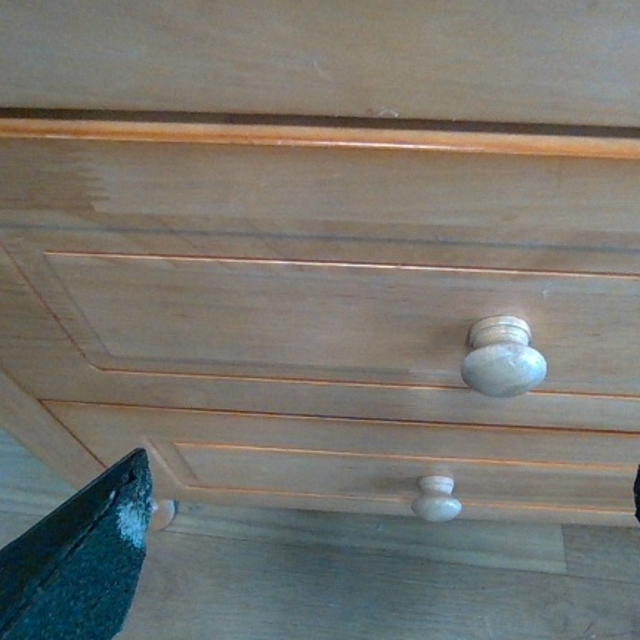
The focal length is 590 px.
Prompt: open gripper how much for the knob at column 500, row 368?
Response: 2.2 cm

